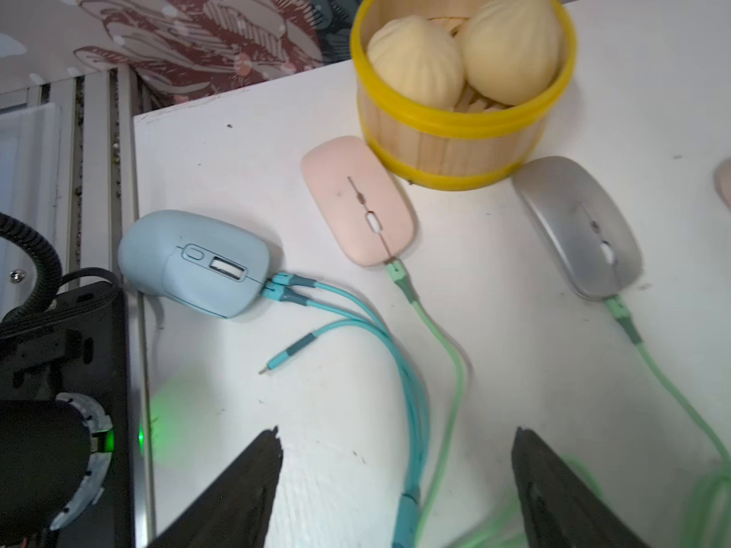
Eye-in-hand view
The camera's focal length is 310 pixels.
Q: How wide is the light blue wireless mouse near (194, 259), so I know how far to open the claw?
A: 5.8 centimetres.
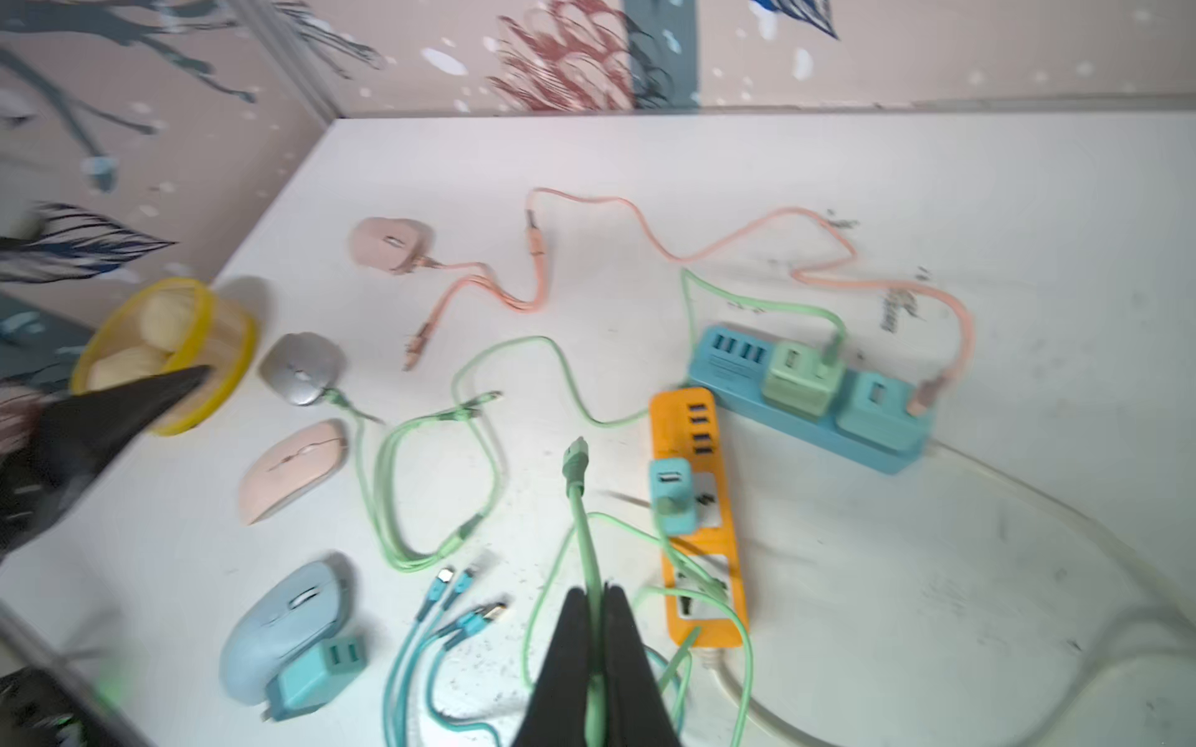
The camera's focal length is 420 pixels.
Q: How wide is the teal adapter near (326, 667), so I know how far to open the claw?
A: 3.9 centimetres.
